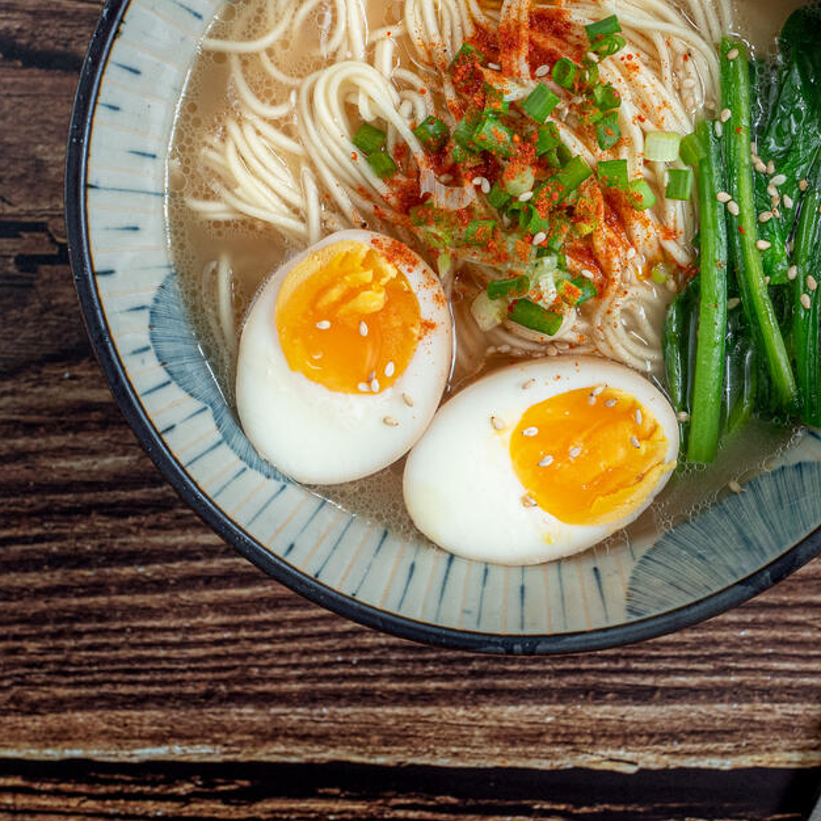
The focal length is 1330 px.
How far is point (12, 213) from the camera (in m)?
0.294
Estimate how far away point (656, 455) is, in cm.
27.0
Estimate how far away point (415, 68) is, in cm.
29.9
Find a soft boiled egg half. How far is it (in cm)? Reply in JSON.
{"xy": [542, 459], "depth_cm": 26.7}
